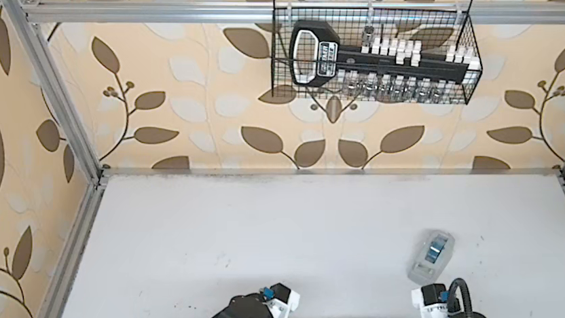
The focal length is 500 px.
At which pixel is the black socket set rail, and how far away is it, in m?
(379, 64), 0.855 m
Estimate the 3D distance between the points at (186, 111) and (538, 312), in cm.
85.7
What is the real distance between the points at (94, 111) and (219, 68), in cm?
31.6
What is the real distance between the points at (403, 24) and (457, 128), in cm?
32.5
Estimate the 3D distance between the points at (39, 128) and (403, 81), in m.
0.74
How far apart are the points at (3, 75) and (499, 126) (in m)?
1.03
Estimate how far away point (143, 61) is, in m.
1.04
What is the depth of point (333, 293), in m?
1.03
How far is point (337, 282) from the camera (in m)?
1.04
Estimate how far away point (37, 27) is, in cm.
97.3
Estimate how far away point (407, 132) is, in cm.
116.9
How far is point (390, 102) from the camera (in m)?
1.13
